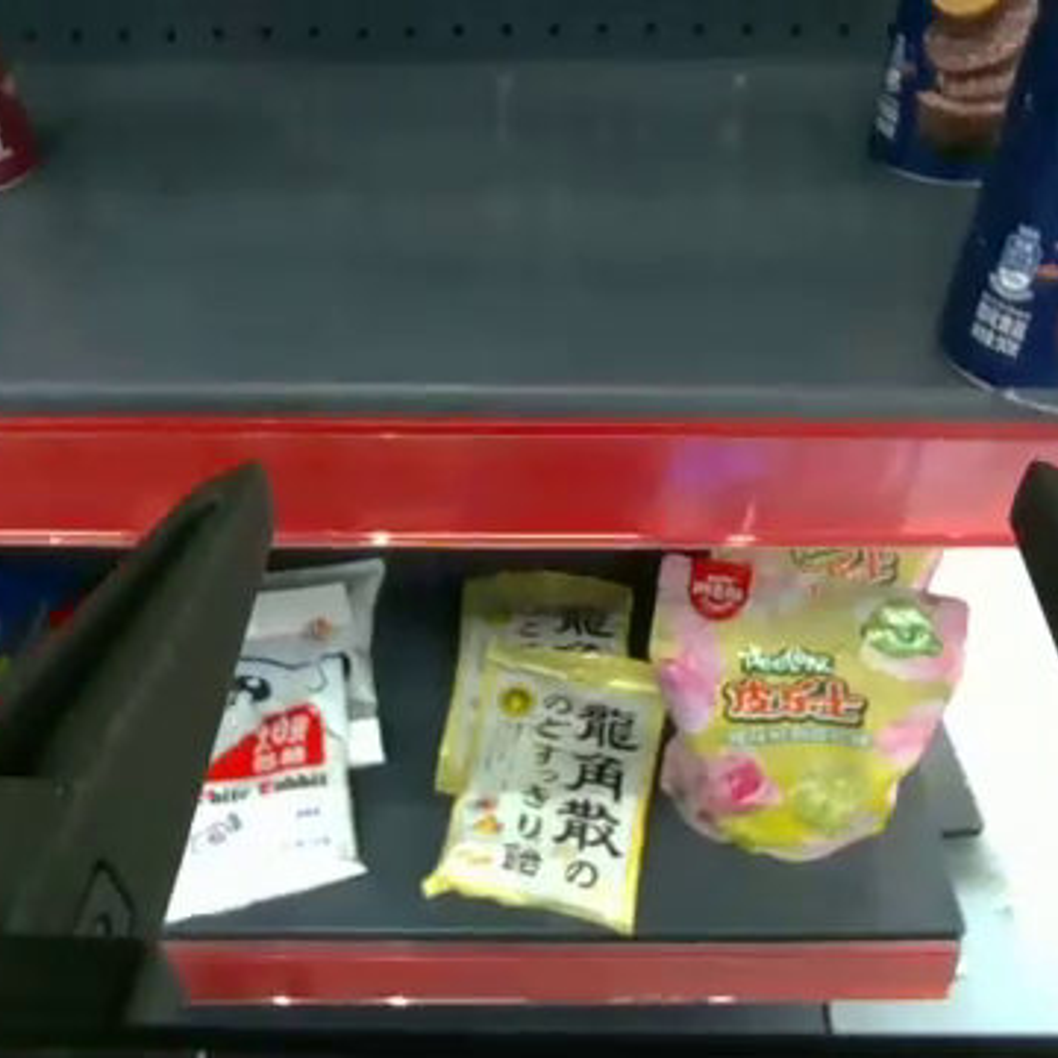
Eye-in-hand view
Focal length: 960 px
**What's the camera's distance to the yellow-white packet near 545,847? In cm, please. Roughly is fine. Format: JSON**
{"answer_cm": 63}

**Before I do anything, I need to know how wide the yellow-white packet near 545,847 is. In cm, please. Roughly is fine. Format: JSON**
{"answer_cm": 12}

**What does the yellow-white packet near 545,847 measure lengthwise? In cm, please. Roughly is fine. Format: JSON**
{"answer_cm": 19}

